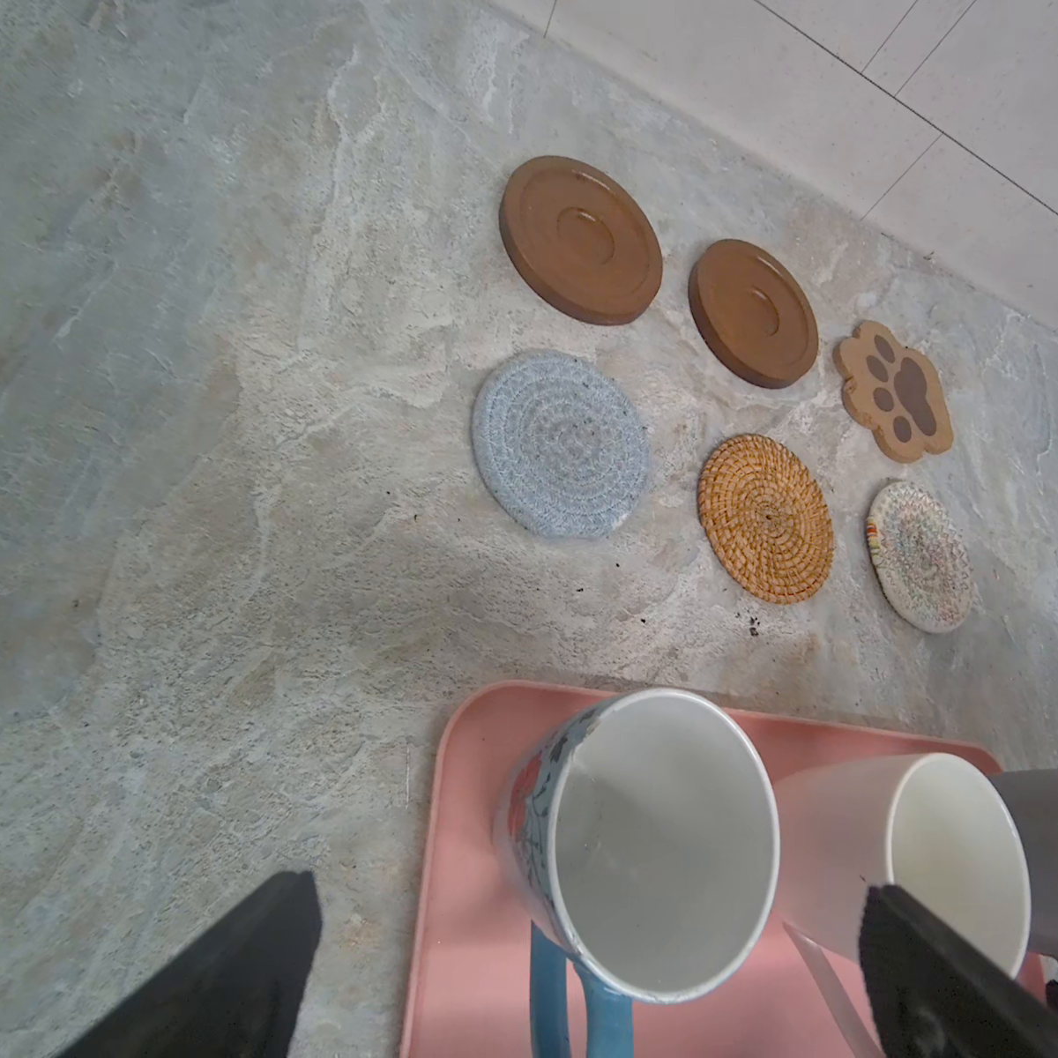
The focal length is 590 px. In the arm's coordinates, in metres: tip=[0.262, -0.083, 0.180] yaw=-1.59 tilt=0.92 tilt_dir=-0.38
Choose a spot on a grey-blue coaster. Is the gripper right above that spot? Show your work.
Grey-blue coaster: pixel (558, 428)
Going straight down, the gripper lands at: (399, 852)
Offset right in the image ≈ 0.060 m
Offset up in the image ≈ 0.199 m
Image right, in the arm's axes = (cos(yaw), sin(yaw)) = (cos(-1.59), sin(-1.59)) = (-0.019, -1.000)
Image up, in the arm's axes = (-sin(yaw), cos(yaw)) = (1.000, -0.019)
Move = offset right × image right + offset up × image up = 0.060 × (-0.019, -1.000) + 0.199 × (1.000, -0.019) = (0.198, -0.064) m
Goal = tip + move = (0.262, -0.083) + (0.198, -0.064) = (0.460, -0.147) m
Length of the move = √(0.198² + (-0.064)²) = 0.208 m
Lined up (within 0.02 m)? 0.208 ≥ 0.02, so no
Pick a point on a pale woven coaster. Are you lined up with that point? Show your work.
Pale woven coaster: pixel (757, 490)
Going straight down, the gripper lands at: (399, 852)
Offset right in the image ≈ 0.202 m
Offset up in the image ≈ 0.196 m
Image right, in the arm's axes = (cos(yaw), sin(yaw)) = (cos(-1.59), sin(-1.59)) = (-0.019, -1.000)
Image up, in the arm's axes = (-sin(yaw), cos(yaw)) = (1.000, -0.019)
Move = offset right × image right + offset up × image up = 0.202 × (-0.019, -1.000) + 0.196 × (1.000, -0.019) = (0.192, -0.206) m
Goal = tip + move = (0.262, -0.083) + (0.192, -0.206) = (0.454, -0.289) m
Length of the move = √(0.192² + (-0.206)²) = 0.282 m
Lined up (within 0.02 m)? 0.282 ≥ 0.02, so no
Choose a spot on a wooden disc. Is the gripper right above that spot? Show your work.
Wooden disc: pixel (581, 244)
Going straight down, the gripper lands at: (399, 852)
Offset right in the image ≈ 0.072 m
Offset up in the image ≈ 0.328 m
Image right, in the arm's axes = (cos(yaw), sin(yaw)) = (cos(-1.59), sin(-1.59)) = (-0.019, -1.000)
Image up, in the arm's axes = (-sin(yaw), cos(yaw)) = (1.000, -0.019)
Move = offset right × image right + offset up × image up = 0.072 × (-0.019, -1.000) + 0.328 × (1.000, -0.019) = (0.327, -0.078) m
Goal = tip + move = (0.262, -0.083) + (0.327, -0.078) = (0.589, -0.161) m
Length of the move = √(0.327² + (-0.078)²) = 0.336 m
Lined up (within 0.02 m)? 0.336 ≥ 0.02, so no
